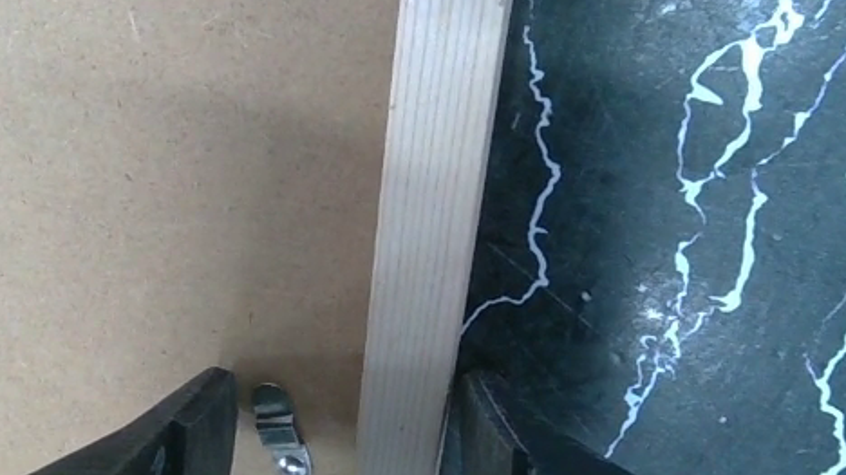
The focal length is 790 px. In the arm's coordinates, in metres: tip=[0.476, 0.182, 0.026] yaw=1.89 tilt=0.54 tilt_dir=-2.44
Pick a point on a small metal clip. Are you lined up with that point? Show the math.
Small metal clip: pixel (268, 400)
Where the gripper would land: (343, 384)
Error right in the image ≈ -0.015 m
Error up in the image ≈ -0.004 m
Image right, in the arm's axes = (cos(yaw), sin(yaw)) = (cos(1.89), sin(1.89)) = (-0.314, 0.949)
Image up, in the arm's axes = (-sin(yaw), cos(yaw)) = (-0.949, -0.314)
Move = error right × image right + error up × image up = -0.015 × (-0.314, 0.949) + (-0.004) × (-0.949, -0.314) = (0.009, -0.013) m
New position = tip + move = (0.476, 0.182) + (0.009, -0.013) = (0.485, 0.169) m
Length of the move = √(0.009² + (-0.013)²) = 0.016 m
Lined up (within 0.02 m)? 0.016 < 0.02, so yes
